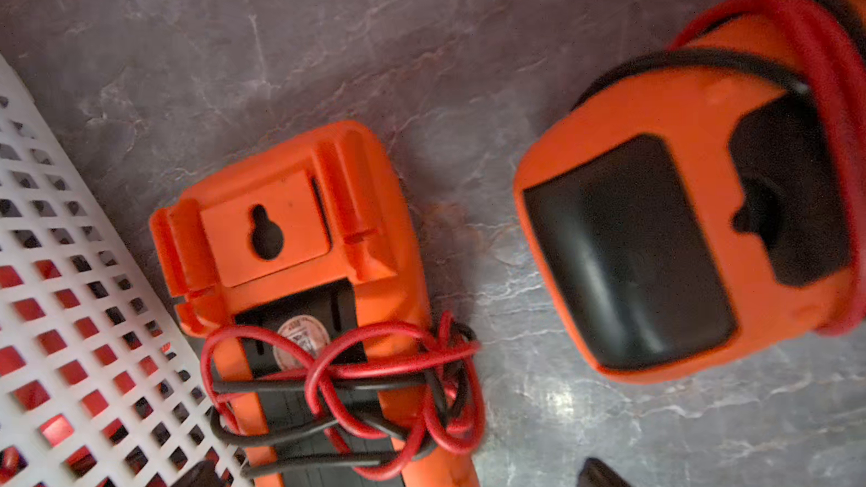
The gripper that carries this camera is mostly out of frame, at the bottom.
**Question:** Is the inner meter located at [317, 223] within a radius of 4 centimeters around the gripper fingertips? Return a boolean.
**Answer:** false

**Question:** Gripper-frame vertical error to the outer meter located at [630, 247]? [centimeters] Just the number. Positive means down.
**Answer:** -5.1

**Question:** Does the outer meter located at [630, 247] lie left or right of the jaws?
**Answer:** right

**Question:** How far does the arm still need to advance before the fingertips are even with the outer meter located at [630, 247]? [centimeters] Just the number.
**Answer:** 2.5

